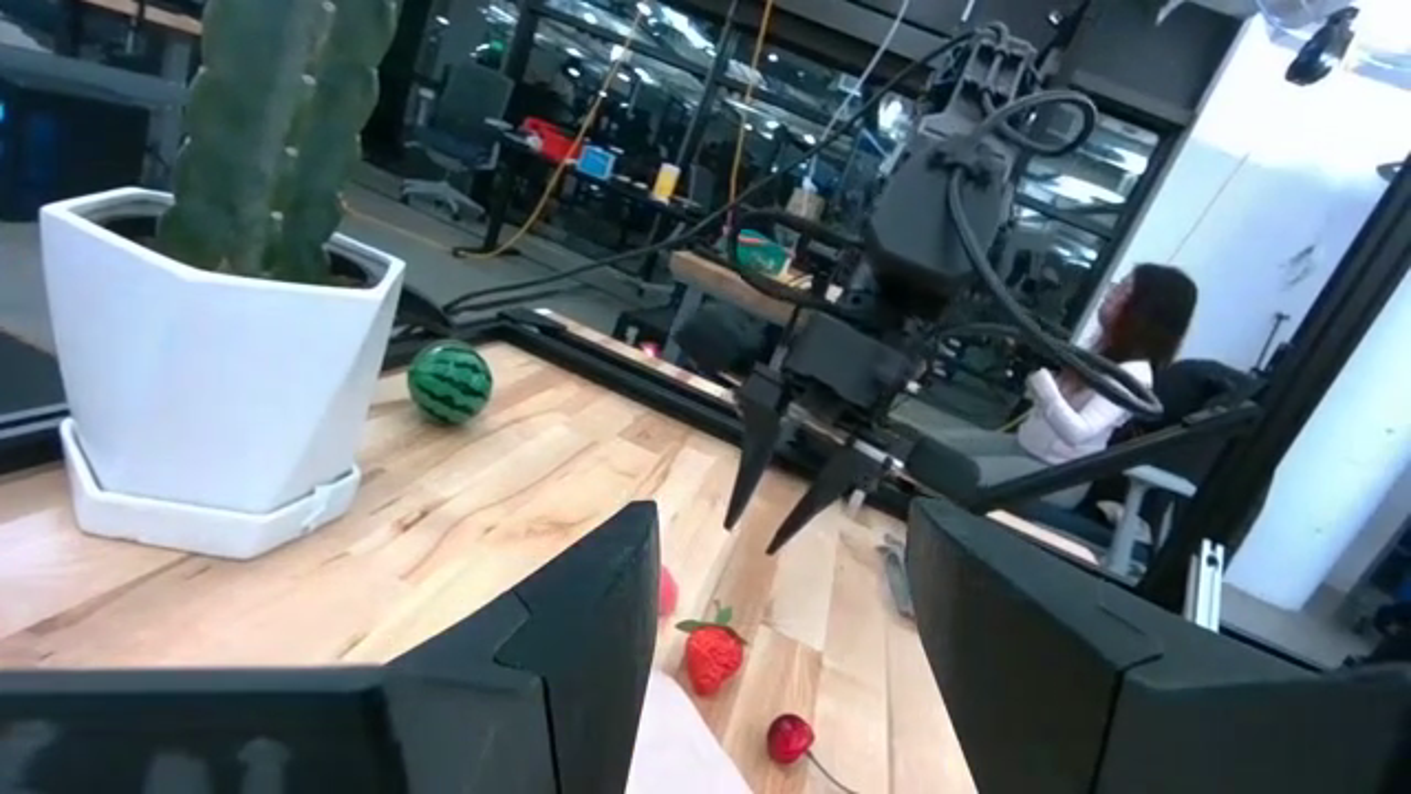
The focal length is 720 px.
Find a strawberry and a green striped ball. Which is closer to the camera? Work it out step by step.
Strawberry: pixel (713, 642), depth ≈ 38.2 cm
Green striped ball: pixel (448, 376), depth ≈ 52.9 cm
Comparison: 38.2 < 52.9
Answer: strawberry
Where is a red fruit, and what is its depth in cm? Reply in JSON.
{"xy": [790, 735], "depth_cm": 35.2}
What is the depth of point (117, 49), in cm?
286.5
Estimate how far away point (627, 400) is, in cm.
75.5
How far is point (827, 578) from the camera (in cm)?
55.3
